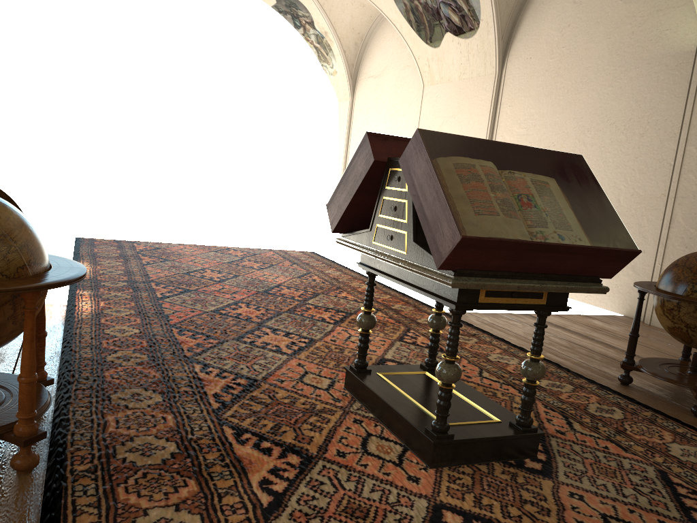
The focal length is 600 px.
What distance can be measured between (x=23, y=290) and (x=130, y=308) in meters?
3.70

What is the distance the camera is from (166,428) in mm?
3668

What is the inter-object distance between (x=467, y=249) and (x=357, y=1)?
16321 mm

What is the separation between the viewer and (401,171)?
12.4 ft

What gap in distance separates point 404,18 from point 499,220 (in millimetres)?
13144

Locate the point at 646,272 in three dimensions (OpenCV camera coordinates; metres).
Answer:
(4.58, -0.01, 9.29)

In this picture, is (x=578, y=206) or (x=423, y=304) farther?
(x=423, y=304)

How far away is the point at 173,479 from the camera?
3.10 metres

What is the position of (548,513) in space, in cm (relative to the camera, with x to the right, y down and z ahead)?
(106, 127, 319)

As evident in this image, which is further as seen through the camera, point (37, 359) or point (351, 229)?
point (351, 229)

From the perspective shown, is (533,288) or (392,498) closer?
(392,498)

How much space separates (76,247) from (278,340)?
5.60 meters

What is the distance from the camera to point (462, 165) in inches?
133

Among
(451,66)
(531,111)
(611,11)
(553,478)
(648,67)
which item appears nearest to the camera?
(553,478)

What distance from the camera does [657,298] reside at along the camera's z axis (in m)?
5.53

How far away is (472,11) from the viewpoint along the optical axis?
1266 cm

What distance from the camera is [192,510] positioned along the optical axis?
9.36ft

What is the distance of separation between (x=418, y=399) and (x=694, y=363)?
304 cm

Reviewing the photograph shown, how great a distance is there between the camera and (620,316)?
951 centimetres

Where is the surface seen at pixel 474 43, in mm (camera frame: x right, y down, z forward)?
(2743, -5001, 13110)

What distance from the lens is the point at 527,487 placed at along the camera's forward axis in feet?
11.3

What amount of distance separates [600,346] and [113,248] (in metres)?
7.72

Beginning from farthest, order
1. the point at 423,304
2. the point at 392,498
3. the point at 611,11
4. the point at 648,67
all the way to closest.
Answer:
the point at 611,11, the point at 648,67, the point at 423,304, the point at 392,498
